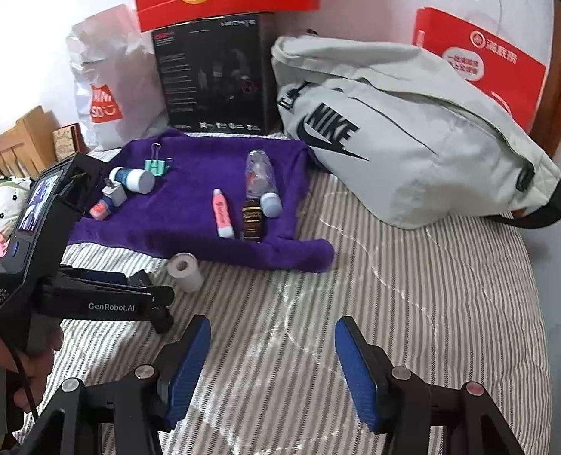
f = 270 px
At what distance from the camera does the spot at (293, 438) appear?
15.6 cm
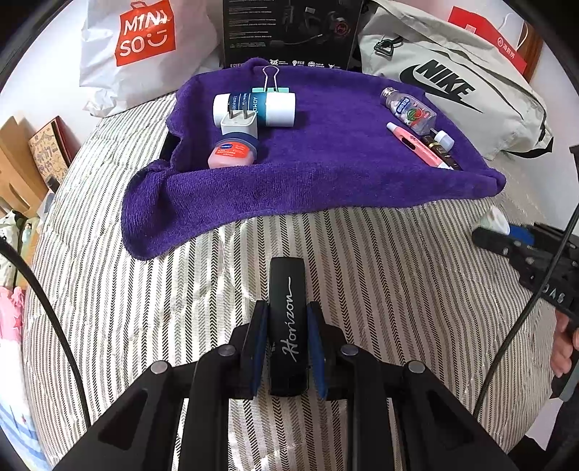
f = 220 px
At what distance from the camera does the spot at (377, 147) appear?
19.3 cm
